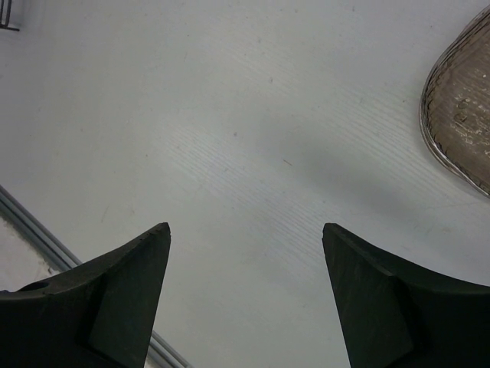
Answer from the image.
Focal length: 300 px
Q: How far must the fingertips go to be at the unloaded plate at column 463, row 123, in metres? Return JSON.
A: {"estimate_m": 0.20}
